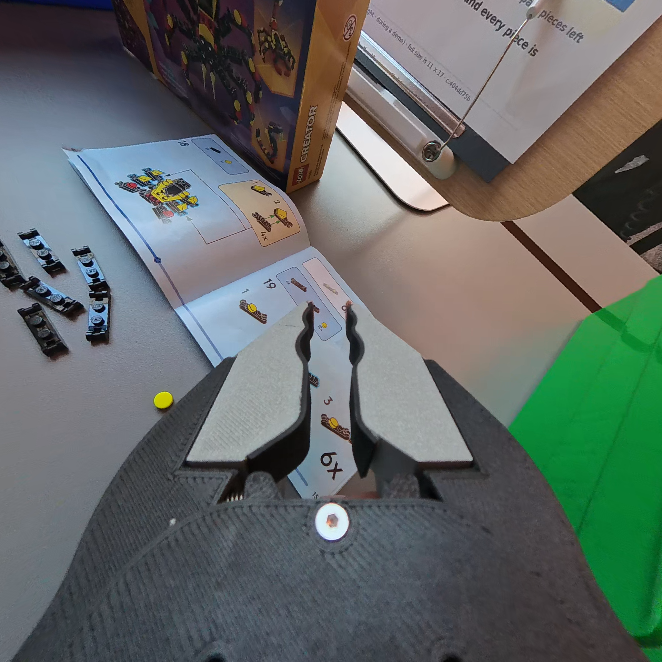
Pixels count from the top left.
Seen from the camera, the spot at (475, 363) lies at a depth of 207 millimeters.
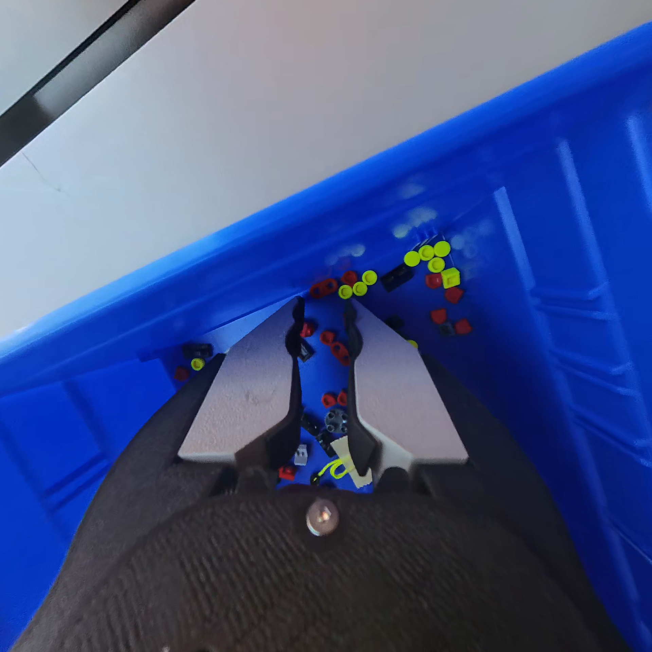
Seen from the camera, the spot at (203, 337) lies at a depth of 168 millimeters.
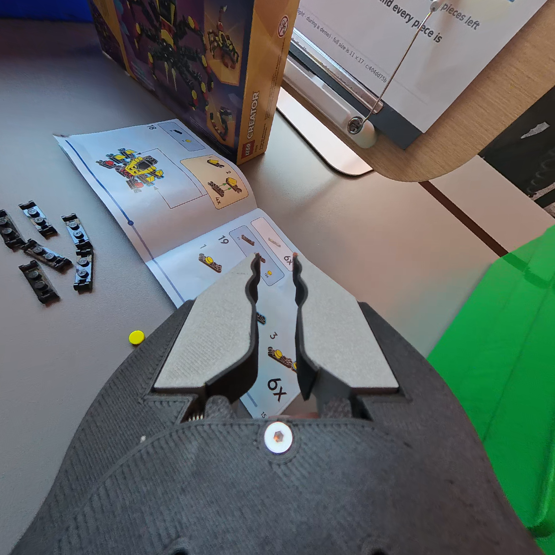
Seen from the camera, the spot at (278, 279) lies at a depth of 181 millimeters.
